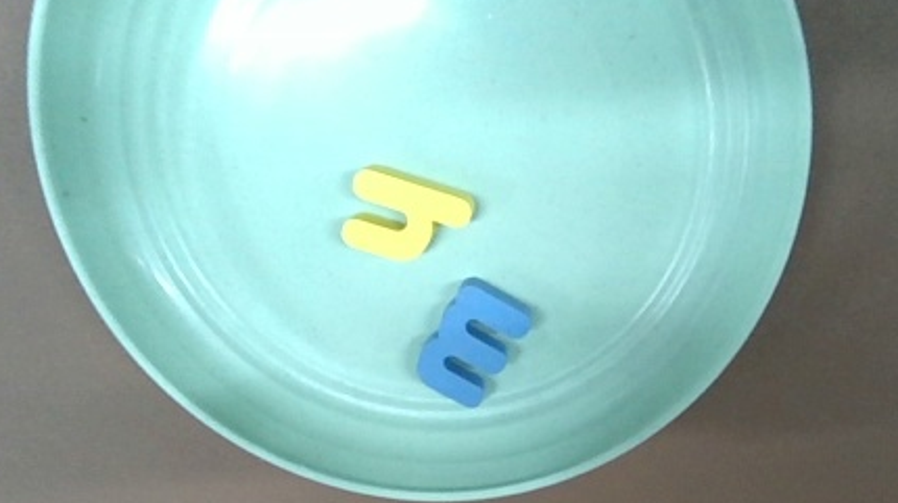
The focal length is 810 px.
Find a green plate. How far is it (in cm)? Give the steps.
Position in the image: (550, 34)
Endpoints: (42, 176), (805, 176)
Apparent span = 805 − 42 = 763 px
Physical span ≈ 19.8 cm
Distance = focal length × physical span ÷ apparent span = 810 × 19.8 ÷ 763 = 21.0 cm
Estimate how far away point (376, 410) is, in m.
0.257
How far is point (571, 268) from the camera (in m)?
0.238
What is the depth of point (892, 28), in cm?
21.3
